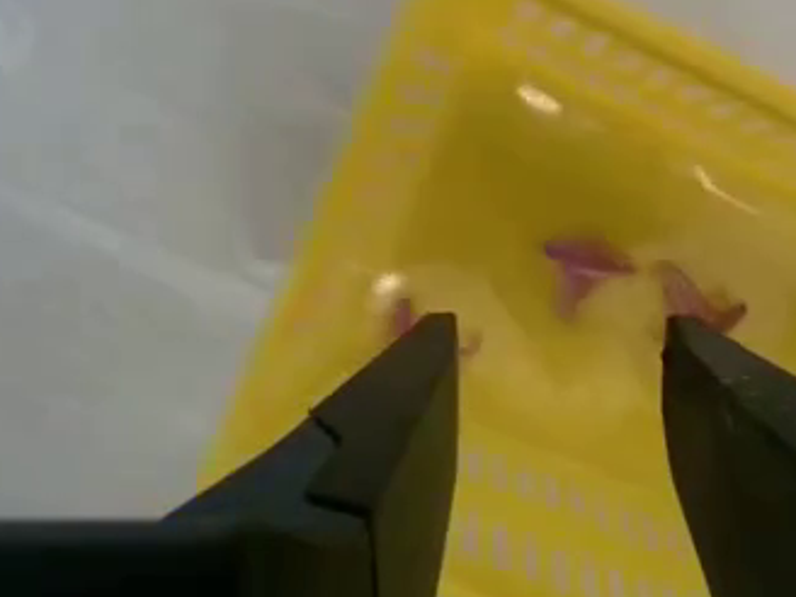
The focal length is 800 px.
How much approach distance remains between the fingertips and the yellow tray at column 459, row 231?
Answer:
Still 8.5 cm.
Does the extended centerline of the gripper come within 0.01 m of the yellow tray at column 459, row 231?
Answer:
No
